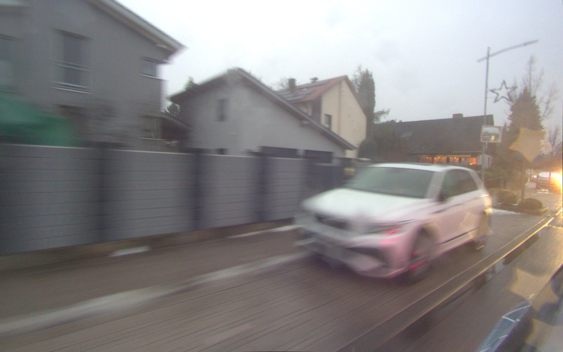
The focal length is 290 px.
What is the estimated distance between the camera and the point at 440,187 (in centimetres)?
484

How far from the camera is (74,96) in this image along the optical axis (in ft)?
39.9

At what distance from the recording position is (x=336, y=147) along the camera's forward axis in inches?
702

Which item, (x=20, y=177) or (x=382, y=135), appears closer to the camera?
(x=20, y=177)

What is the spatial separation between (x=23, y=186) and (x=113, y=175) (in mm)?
1044

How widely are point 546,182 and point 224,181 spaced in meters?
35.4

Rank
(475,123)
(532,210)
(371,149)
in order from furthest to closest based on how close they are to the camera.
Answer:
(475,123), (371,149), (532,210)

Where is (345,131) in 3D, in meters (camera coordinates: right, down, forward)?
(6.65, -3.85, 28.38)

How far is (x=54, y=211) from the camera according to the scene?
3.98 meters

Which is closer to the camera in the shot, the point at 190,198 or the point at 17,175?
the point at 17,175

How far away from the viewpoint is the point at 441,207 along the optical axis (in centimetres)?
430

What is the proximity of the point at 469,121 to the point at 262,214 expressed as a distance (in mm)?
37291

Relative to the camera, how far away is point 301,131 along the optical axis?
52.0 feet

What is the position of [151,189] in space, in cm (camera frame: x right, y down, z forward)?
(-209, 27, 482)

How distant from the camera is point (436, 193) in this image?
439 centimetres

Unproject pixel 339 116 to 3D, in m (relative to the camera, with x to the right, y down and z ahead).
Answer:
(5.85, -5.13, 27.79)

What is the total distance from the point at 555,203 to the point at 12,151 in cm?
2080

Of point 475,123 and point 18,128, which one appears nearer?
point 18,128

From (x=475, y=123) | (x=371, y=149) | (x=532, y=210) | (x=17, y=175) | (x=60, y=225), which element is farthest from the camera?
(x=475, y=123)

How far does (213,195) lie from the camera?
5550 mm

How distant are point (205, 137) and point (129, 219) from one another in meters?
11.8

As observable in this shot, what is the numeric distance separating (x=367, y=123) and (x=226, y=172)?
108 ft

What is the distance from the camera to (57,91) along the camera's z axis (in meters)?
11.8
